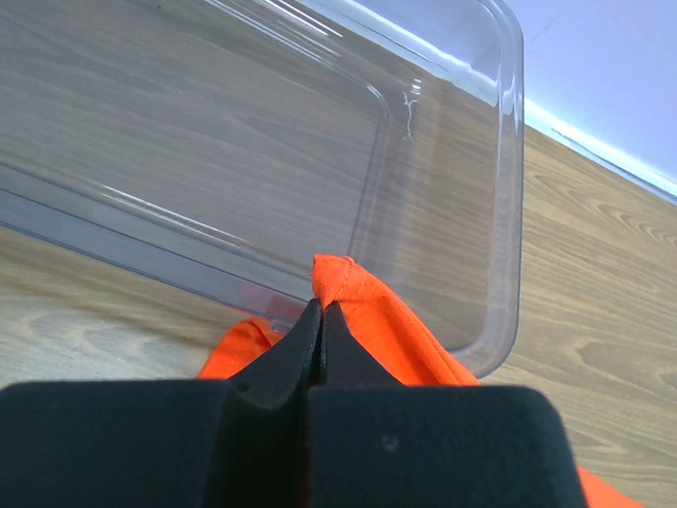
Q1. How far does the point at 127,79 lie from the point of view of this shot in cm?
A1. Roughly 26.7 cm.

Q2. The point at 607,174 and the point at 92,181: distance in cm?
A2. Approximately 51.7 cm.

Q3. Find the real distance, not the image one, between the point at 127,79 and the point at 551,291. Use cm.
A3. Around 37.1 cm, point to point.

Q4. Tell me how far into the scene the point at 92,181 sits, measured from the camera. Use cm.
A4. The camera is 23.7 cm from the point at 92,181.

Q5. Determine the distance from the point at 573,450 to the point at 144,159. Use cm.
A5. Somewhere around 36.9 cm.

